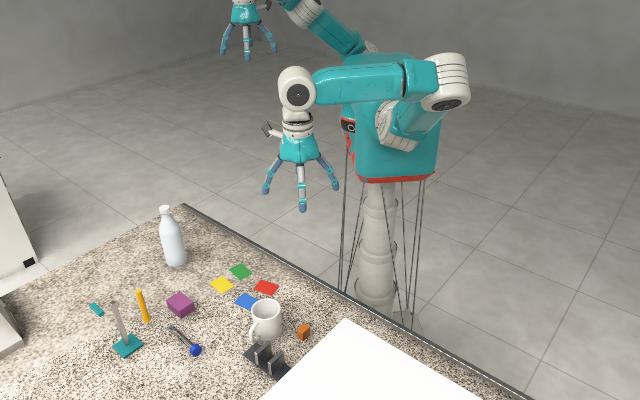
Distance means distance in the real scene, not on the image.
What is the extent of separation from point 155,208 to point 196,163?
0.695 metres

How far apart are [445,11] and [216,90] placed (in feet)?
9.087

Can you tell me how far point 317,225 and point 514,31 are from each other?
329.9 centimetres

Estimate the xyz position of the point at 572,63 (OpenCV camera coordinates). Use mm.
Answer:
(2521, -1363, 4639)

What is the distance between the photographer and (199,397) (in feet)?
3.750

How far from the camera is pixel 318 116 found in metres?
4.741

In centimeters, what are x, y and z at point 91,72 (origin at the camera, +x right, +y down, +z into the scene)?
(-273.2, -152.4, 555.5)

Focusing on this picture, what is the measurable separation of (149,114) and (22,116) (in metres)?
1.339

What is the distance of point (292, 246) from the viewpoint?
2965mm

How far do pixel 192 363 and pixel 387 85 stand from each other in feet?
2.877

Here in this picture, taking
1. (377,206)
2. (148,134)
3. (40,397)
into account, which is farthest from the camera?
(148,134)

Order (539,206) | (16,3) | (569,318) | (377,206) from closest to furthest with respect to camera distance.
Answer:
(377,206) < (569,318) < (539,206) < (16,3)

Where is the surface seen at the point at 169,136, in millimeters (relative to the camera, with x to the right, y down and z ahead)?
(-1424, -601, 4397)

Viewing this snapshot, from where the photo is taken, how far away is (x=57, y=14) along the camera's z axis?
506.6cm

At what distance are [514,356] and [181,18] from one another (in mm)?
5820

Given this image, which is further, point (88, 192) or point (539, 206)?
point (88, 192)

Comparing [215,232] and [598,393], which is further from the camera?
[598,393]

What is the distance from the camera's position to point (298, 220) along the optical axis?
320.5cm

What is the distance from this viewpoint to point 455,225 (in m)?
3.124

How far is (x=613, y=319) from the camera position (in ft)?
7.904

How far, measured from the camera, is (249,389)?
3.804 feet

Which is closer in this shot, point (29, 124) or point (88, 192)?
point (88, 192)

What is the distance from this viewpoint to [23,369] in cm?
122.1
